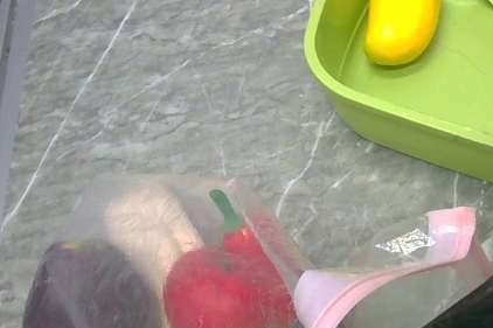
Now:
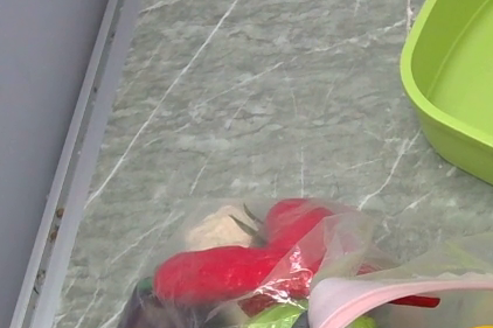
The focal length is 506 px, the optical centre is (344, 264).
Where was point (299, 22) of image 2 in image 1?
[202, 18]
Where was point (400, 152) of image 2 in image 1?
[317, 135]
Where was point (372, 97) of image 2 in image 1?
[284, 85]
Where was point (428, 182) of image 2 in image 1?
[348, 161]
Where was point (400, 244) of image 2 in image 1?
[328, 224]
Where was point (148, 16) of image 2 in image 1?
[44, 27]
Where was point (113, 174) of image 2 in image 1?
[28, 191]
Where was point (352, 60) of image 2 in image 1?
[259, 50]
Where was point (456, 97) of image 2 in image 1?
[366, 75]
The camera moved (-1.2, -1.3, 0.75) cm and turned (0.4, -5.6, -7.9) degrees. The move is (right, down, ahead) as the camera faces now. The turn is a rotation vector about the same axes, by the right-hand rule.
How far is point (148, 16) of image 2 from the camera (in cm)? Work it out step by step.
In image 1: (44, 27)
Lens distortion: small
Without the rotation = (44, 27) rotated by (-0.4, 5.6, 7.9) degrees = (141, 9)
Parallax in x = 141 - 148 = -7 px, too small to triangulate
Estimated depth ≈ 51.9 cm
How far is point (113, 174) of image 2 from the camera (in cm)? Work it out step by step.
In image 1: (28, 191)
Lens distortion: small
Without the rotation = (28, 191) rotated by (-0.4, 5.6, 7.9) degrees = (105, 161)
Parallax in y = 161 - 174 = -13 px
Pixels from centre = 161 - 264 = -103 px
Depth = (focal length · move down - pixels from centre · move ahead) / parallax = (506 · (-1.3) - (-103) · 0.75) / (-13) = (-657.8 - (-77.25)) / (-13) = -580.55 / (-13) = 44.7 cm
